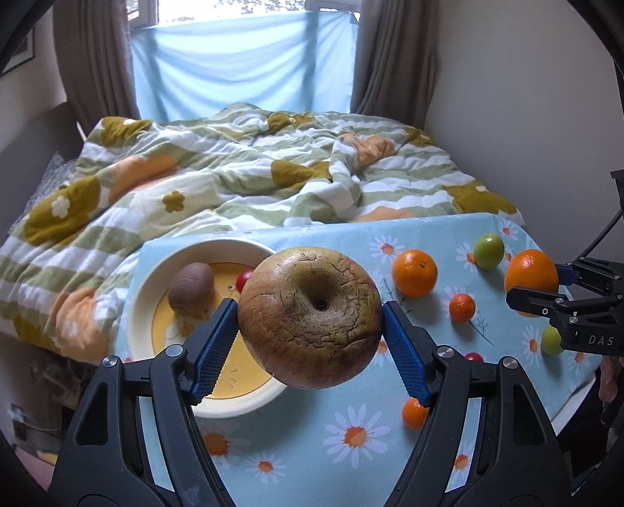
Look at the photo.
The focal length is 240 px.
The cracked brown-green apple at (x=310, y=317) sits 0.096m from the camera.
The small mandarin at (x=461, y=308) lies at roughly 0.243m from the camera.
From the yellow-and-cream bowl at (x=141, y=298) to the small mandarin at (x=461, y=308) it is 0.368m.
